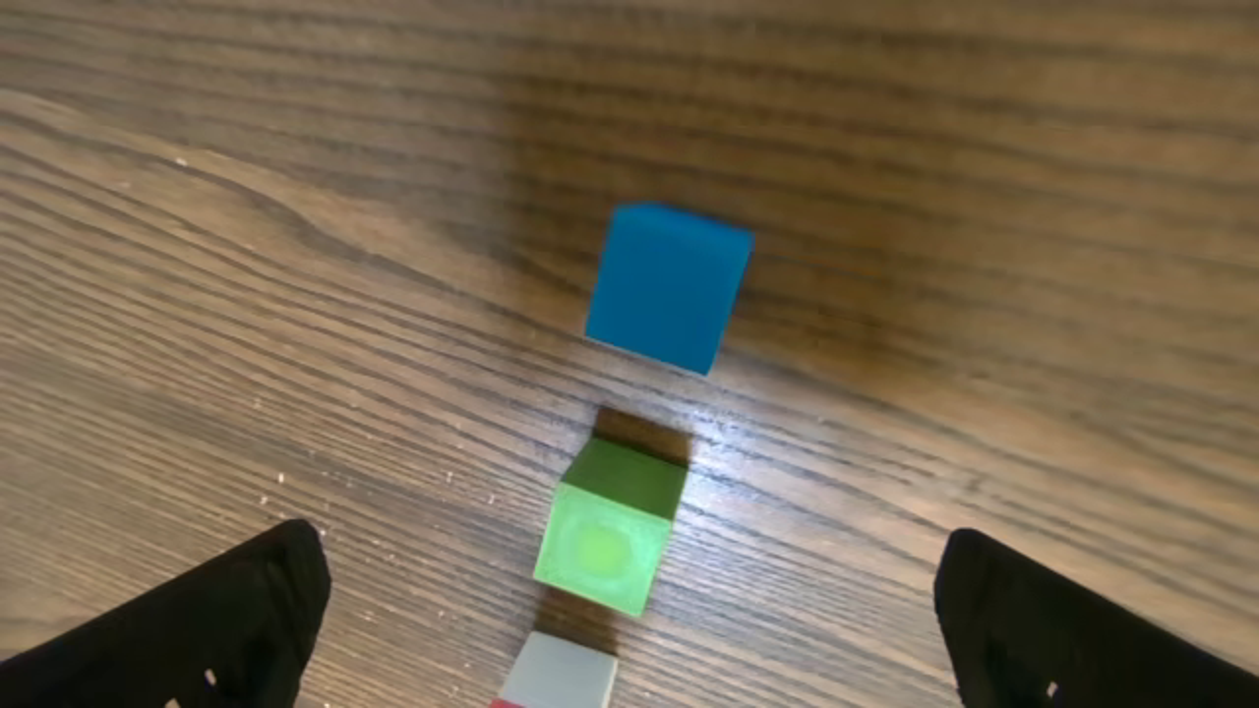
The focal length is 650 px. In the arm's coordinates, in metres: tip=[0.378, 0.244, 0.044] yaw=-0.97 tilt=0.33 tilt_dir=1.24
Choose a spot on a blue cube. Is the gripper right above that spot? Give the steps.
Blue cube: at (675, 254)
Going straight down, the gripper lands at: (679, 433)
Offset right in the picture ≈ 0.001 m
Offset up in the picture ≈ 0.044 m
Picture right, in the arm's axes = (cos(yaw), sin(yaw)) = (cos(-0.97), sin(-0.97)) = (0.565, -0.825)
Picture up, in the arm's axes = (-sin(yaw), cos(yaw)) = (0.825, 0.565)
Move = offset right × picture right + offset up × picture up = 0.001 × (0.565, -0.825) + 0.044 × (0.825, 0.565) = (0.037, 0.024) m
New position = tip + move = (0.378, 0.244) + (0.037, 0.024) = (0.415, 0.268) m
Length of the move = √(0.037² + 0.024²) = 0.044 m
Lined up (within 0.02 m)? 0.044 ≥ 0.02, so no
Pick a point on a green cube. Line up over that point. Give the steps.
Green cube: at (618, 494)
Going straight down, the gripper lands at: (679, 433)
Offset right in the picture ≈ -0.010 m
Offset up in the picture ≈ -0.008 m
Picture right, in the arm's axes = (cos(yaw), sin(yaw)) = (cos(-0.97), sin(-0.97)) = (0.565, -0.825)
Picture up, in the arm's axes = (-sin(yaw), cos(yaw)) = (0.825, 0.565)
Move = offset right × picture right + offset up × picture up = -0.010 × (0.565, -0.825) + (-0.008) × (0.825, 0.565) = (-0.012, 0.004) m
New position = tip + move = (0.378, 0.244) + (-0.012, 0.004) = (0.366, 0.248) m
Length of the move = √((-0.012)² + 0.004²) = 0.013 m
Already lined up (within 0.02 m)? 0.013 < 0.02, so yes
